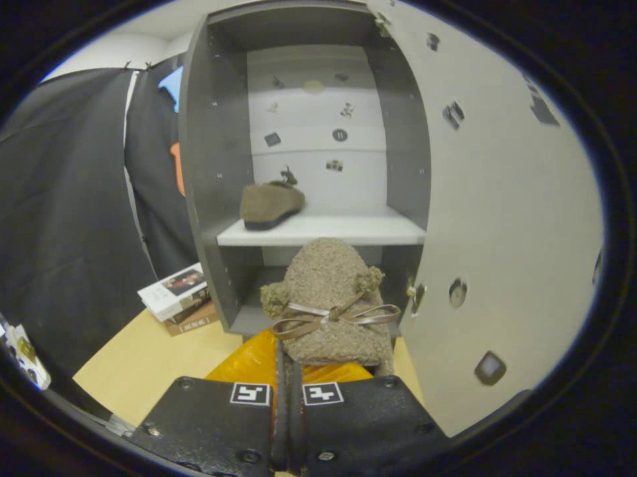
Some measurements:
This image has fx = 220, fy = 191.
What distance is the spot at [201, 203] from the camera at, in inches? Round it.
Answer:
Roughly 12 inches.
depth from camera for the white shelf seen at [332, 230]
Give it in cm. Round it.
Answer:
Its depth is about 34 centimetres.
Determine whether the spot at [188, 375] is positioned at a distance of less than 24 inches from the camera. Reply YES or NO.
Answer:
YES
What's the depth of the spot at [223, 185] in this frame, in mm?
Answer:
It's roughly 361 millimetres from the lens.
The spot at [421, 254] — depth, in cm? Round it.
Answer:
It's 33 centimetres away.
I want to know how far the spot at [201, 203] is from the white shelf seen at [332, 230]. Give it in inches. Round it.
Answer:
approx 8 inches
